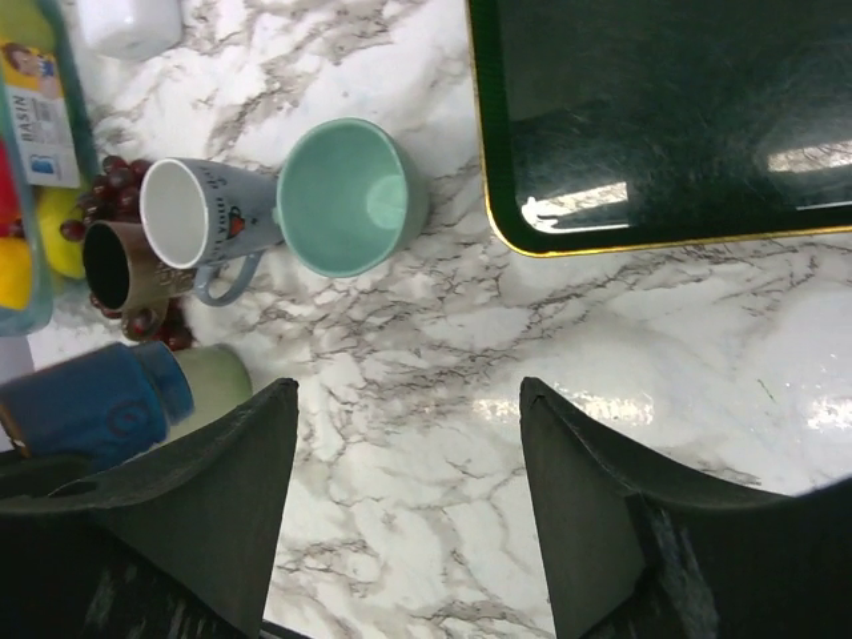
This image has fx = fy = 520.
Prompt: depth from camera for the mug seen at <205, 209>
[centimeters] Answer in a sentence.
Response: The range from the camera to the mug seen at <205, 209> is 31.2 cm.

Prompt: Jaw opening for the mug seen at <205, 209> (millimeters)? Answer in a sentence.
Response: The breadth of the mug seen at <205, 209> is about 93 mm.

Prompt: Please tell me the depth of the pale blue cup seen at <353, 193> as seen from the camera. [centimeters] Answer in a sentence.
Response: The pale blue cup seen at <353, 193> sits 34.3 cm from the camera.

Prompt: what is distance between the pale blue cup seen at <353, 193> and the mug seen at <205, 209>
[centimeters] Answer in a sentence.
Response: The segment joining the pale blue cup seen at <353, 193> and the mug seen at <205, 209> has a length of 9.1 cm.

